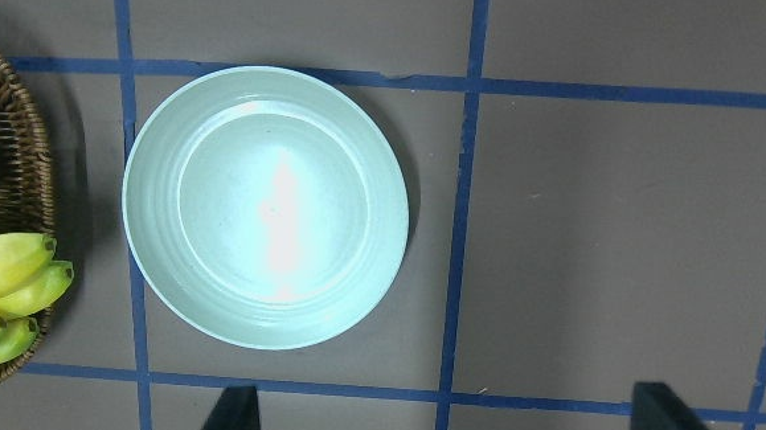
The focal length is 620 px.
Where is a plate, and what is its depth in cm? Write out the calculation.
Location: (267, 207)
Edge pixels: (122, 208), (409, 208)
Size in pixels = 409 - 122 = 287 px
Physical size ≈ 19.6 cm
Depth = focal length · physical size / size in pixels = 620 · 19.6 / 287 = 42.3 cm
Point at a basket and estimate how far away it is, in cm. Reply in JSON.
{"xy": [24, 130], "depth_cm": 42.2}
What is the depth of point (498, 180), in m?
0.436
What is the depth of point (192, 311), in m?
0.443
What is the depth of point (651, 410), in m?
0.132
